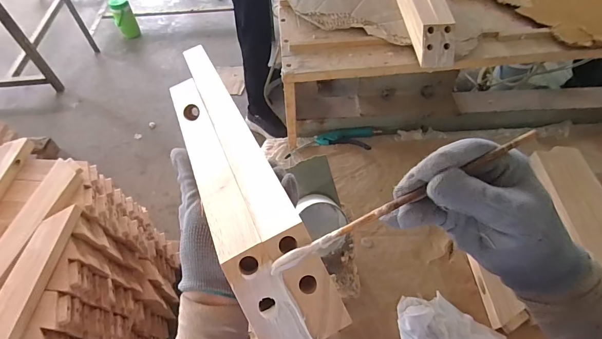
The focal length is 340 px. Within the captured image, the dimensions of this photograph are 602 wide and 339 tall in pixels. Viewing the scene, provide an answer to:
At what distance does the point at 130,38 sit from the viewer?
2.501m

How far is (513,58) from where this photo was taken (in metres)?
0.653

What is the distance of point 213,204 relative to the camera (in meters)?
0.246

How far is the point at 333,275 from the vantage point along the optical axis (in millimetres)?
505

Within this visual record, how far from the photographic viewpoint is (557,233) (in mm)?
217

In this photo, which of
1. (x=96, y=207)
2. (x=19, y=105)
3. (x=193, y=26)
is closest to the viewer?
(x=96, y=207)

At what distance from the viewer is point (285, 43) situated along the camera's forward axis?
67.9 cm

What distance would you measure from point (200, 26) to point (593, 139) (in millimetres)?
2483

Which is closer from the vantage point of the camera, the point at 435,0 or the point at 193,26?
the point at 435,0

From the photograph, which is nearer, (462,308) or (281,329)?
(281,329)

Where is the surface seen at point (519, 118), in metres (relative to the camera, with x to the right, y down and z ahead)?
(0.555, -0.130, 0.863)

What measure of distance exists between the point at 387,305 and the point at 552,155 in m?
0.472

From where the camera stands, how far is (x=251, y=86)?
65.42 inches

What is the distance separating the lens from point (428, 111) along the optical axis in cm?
86.6

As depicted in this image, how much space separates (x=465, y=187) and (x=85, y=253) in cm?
79.6

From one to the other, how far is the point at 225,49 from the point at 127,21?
0.777 m

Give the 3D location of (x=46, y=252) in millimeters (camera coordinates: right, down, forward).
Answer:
(-514, 168, 685)

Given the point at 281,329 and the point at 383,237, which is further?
the point at 383,237

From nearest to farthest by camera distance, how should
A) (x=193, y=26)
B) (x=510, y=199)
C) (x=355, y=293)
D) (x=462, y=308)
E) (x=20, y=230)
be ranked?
(x=510, y=199), (x=355, y=293), (x=462, y=308), (x=20, y=230), (x=193, y=26)

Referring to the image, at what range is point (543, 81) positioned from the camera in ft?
6.510

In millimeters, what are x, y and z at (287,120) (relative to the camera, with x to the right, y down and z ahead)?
(-28, -105, 734)

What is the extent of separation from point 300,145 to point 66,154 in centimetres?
164.9

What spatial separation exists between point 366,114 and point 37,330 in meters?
0.814
